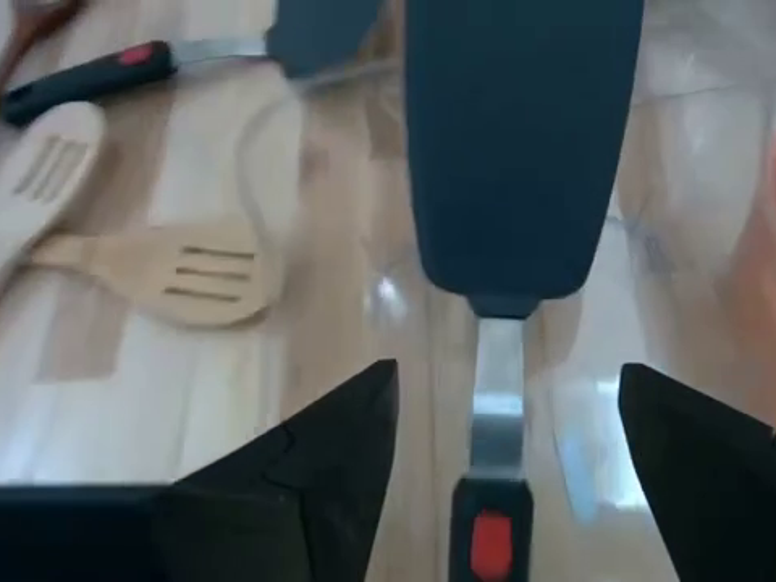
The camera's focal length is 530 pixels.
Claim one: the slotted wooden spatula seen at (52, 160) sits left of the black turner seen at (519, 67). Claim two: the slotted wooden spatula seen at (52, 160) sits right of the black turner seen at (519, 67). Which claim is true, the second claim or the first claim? the first claim
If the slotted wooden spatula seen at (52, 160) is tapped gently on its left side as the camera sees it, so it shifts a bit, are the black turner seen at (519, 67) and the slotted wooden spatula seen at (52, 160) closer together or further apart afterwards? closer together
